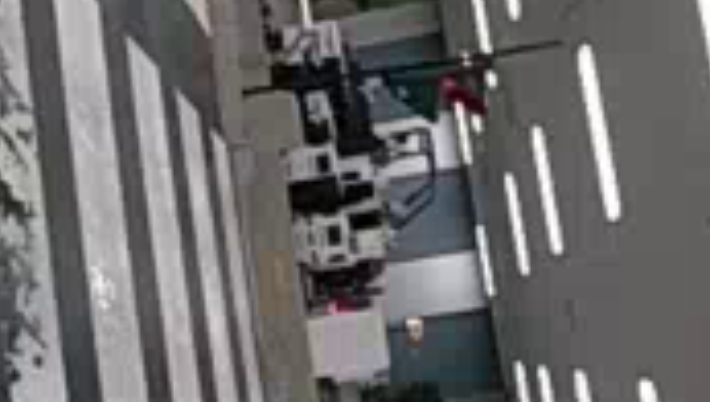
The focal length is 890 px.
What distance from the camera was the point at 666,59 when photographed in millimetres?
5119

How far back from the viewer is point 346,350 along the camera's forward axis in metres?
8.95

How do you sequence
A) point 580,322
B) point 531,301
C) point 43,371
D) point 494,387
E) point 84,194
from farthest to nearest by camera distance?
point 494,387 > point 531,301 > point 580,322 > point 84,194 > point 43,371

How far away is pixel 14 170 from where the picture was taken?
8.686ft

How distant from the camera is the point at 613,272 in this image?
6945 millimetres

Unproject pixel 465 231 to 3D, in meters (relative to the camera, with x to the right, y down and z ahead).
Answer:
(1.813, 0.543, 15.314)

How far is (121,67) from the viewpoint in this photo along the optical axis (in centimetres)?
406.4

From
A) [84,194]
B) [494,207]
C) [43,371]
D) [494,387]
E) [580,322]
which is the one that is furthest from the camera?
[494,387]

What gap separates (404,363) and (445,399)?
2.967 feet

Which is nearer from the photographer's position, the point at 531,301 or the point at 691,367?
the point at 691,367

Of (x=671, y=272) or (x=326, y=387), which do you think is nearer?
(x=671, y=272)

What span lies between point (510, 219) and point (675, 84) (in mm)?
6421

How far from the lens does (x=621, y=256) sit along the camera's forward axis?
6.61 metres

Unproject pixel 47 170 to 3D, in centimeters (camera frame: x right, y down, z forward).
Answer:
(-103.9, -10.5, 293.2)

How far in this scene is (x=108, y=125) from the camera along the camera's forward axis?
145.80 inches

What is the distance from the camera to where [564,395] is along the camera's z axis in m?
9.55

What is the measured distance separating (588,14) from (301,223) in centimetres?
378.9

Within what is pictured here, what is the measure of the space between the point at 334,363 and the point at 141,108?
5105 mm

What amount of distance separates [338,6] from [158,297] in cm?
1159.1

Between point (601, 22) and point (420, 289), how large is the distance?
9.34 metres

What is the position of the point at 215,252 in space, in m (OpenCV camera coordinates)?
(-0.882, 0.324, 5.530)

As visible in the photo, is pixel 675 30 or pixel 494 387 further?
pixel 494 387

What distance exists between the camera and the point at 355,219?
1003.2cm
